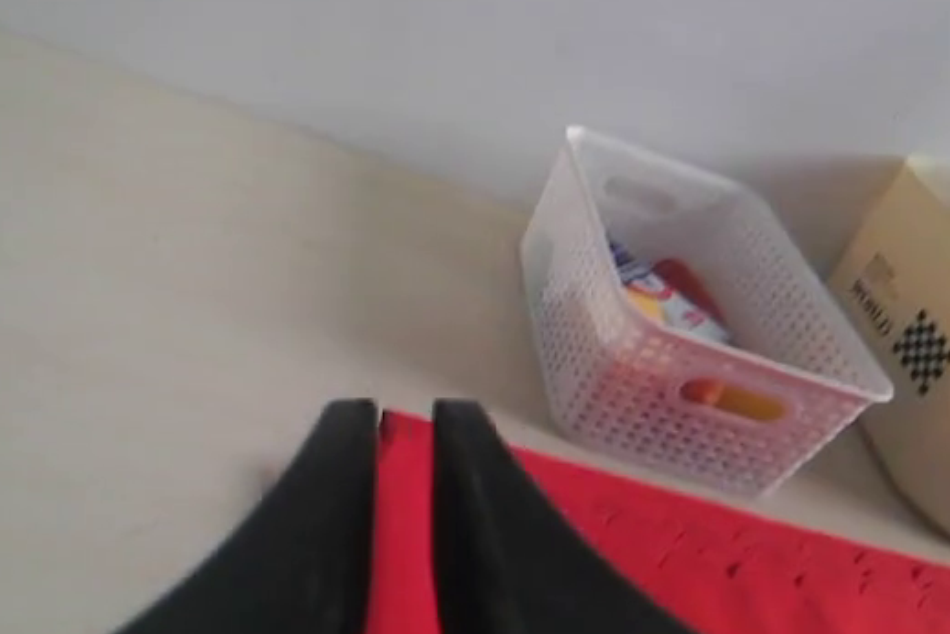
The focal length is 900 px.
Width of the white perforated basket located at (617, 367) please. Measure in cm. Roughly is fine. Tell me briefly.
Measured across, the white perforated basket located at (617, 367) comes to 21 cm.
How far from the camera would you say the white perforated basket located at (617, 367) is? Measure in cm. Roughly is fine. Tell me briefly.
Along the camera's viewing axis, the white perforated basket located at (617, 367) is 42 cm out.
